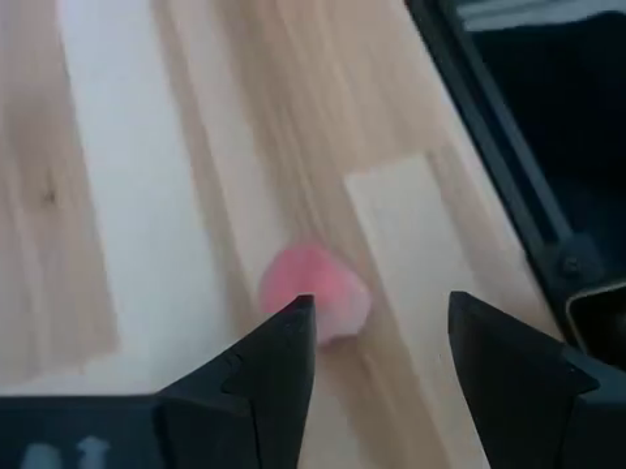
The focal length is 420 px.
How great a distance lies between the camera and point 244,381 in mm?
64

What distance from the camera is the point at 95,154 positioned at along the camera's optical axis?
15.4 centimetres

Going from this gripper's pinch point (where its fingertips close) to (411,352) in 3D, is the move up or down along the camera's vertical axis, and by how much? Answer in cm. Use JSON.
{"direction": "down", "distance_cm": 1.8}

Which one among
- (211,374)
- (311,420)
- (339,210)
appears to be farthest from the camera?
(339,210)

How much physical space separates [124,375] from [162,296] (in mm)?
26

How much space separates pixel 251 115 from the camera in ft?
0.524

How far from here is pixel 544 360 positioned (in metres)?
0.066

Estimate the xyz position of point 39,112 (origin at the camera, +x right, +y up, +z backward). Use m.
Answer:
(-0.098, 0.044, -0.158)

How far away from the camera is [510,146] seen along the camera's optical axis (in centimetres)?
15.7

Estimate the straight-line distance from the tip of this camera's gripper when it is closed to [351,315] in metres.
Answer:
0.031

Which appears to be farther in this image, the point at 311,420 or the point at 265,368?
the point at 311,420

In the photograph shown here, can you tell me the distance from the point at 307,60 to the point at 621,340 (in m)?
0.146

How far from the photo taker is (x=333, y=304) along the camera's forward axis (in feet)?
0.457

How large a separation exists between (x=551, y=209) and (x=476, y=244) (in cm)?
3.2

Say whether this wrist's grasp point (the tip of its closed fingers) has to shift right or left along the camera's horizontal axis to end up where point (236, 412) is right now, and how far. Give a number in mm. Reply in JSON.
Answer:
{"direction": "left", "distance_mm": 27}

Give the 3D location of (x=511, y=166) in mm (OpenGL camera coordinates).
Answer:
(75, 26, -154)

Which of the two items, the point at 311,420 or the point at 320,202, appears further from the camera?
the point at 320,202

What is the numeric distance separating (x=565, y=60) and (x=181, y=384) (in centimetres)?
18.9

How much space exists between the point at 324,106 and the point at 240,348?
0.367ft

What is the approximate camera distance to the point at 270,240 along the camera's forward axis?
146 millimetres

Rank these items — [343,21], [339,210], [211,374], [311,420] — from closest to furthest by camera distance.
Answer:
[211,374] → [311,420] → [339,210] → [343,21]

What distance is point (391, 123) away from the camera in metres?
0.160

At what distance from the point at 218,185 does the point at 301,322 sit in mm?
79

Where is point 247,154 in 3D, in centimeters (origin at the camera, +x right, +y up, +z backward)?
(-2.4, 2.9, -15.5)

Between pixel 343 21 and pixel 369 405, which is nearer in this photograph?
pixel 369 405

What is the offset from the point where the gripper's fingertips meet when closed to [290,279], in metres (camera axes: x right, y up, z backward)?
(-0.025, 0.005, -0.033)

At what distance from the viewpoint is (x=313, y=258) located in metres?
0.144
